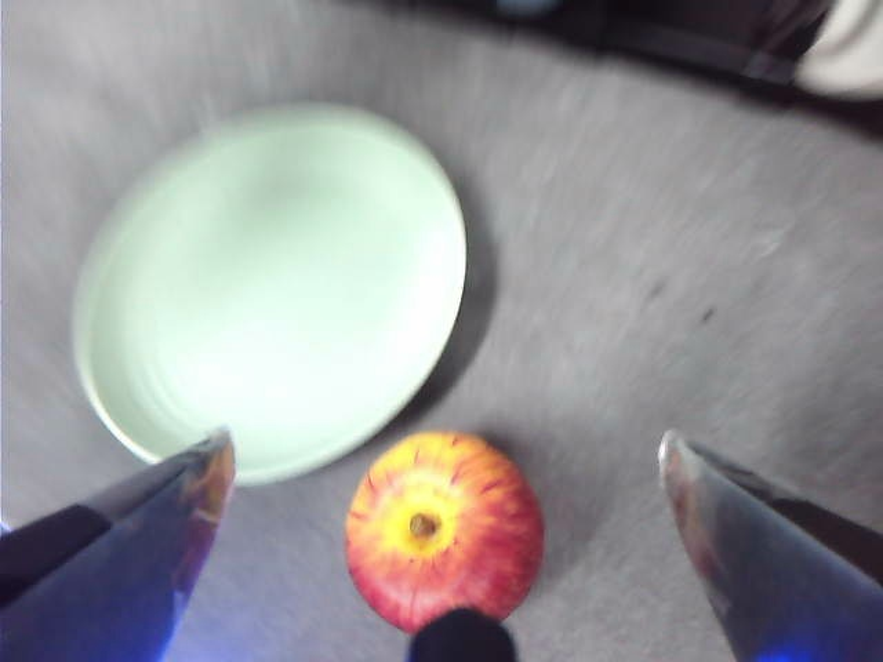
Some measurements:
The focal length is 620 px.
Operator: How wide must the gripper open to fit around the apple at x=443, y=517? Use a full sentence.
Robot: The width across the apple at x=443, y=517 works out to 6.6 cm.
